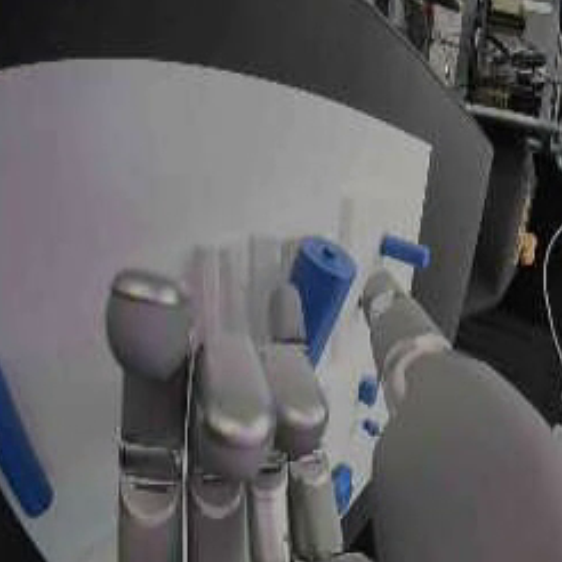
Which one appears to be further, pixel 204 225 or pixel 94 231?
pixel 204 225

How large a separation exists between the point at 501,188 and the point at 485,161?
0.88 meters

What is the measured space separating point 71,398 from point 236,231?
3.97 inches

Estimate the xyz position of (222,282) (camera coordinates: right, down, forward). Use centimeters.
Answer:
(-3.0, 0.0, 16.3)

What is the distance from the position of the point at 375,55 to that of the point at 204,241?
17.5 centimetres

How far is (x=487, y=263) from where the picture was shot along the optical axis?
1.31 m

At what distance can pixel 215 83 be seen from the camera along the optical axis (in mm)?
139

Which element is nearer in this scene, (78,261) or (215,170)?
(78,261)

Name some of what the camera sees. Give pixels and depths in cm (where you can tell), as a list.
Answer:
- short blue cylinder (320, 291): 17.2 cm
- blue bar (10, 437)

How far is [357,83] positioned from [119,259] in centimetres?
18.2

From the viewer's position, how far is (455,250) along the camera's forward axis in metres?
0.50

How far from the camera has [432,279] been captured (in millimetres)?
432

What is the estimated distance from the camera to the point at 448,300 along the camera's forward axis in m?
0.55

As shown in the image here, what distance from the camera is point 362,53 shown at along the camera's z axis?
0.674 feet

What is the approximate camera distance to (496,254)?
1277mm

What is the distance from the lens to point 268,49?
154 millimetres

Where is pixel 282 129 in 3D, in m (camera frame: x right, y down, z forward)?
(-0.001, -0.069, 0.172)

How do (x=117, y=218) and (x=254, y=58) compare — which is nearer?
(x=117, y=218)
